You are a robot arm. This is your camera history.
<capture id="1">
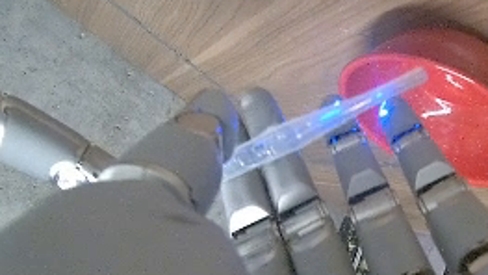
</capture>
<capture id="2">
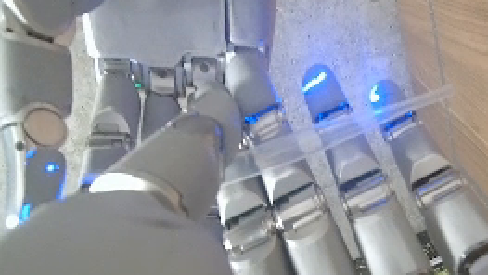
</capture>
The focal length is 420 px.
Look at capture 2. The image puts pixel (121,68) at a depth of 221mm.
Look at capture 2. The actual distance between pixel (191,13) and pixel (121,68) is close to 41mm.
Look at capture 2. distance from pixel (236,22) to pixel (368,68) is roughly 651mm
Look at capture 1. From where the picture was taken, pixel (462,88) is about 326mm away.
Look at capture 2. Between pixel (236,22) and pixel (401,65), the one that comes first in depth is pixel (236,22).
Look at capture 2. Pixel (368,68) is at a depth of 809mm.
